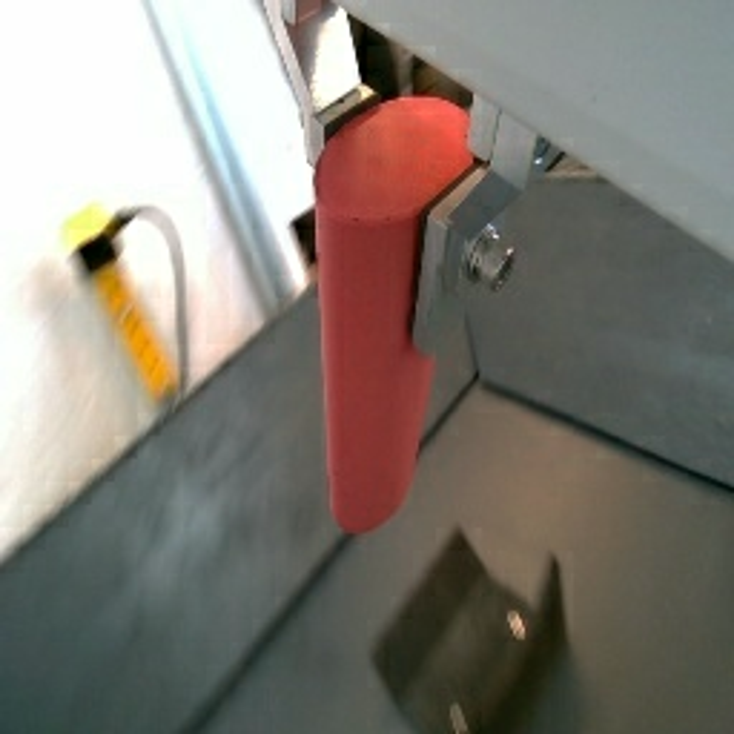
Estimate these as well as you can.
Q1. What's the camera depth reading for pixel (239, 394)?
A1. approximately 523 mm

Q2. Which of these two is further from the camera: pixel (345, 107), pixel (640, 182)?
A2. pixel (345, 107)

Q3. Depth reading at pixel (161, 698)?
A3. approximately 419 mm

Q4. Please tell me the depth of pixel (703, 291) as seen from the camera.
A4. approximately 412 mm

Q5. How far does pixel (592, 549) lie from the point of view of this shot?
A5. approximately 397 mm

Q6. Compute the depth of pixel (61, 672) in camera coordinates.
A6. approximately 407 mm

